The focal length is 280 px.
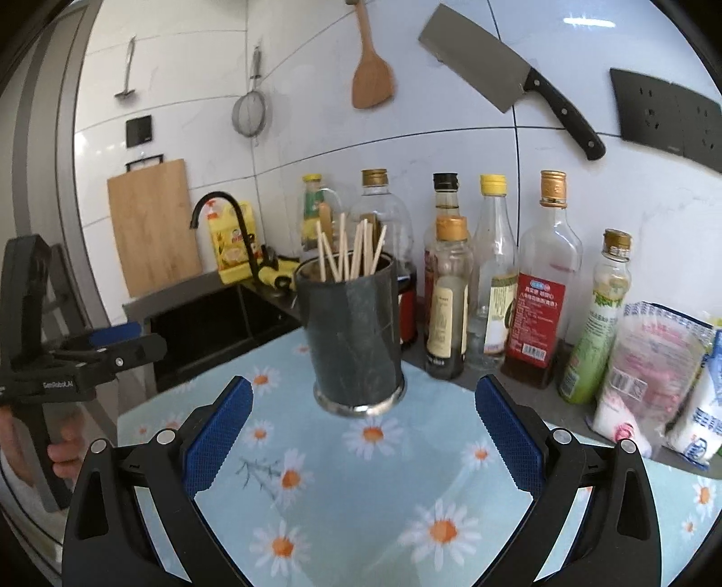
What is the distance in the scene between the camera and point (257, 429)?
286 millimetres

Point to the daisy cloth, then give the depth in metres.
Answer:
(361,497), 0.204 metres

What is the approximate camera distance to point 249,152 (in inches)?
30.40

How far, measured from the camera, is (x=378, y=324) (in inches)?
10.42

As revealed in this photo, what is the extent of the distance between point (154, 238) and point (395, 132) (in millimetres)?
697

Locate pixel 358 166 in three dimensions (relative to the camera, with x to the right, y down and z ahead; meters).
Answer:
(-0.003, -0.245, 0.471)

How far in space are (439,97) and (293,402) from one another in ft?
1.505

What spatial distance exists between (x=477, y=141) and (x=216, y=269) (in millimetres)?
795

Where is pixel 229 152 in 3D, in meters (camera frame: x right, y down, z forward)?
(-0.419, -0.471, 0.724)

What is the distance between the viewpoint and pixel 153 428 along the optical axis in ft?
0.885

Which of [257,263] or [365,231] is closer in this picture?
[365,231]

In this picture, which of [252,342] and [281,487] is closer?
[281,487]

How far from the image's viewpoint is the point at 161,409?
30.4 cm

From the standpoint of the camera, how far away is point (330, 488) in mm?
214

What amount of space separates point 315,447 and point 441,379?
179 millimetres

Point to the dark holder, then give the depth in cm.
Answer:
(354,337), 26.1 cm

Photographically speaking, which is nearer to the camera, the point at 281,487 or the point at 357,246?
the point at 281,487

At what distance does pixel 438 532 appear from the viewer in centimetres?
16.1

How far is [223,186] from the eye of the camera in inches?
29.59
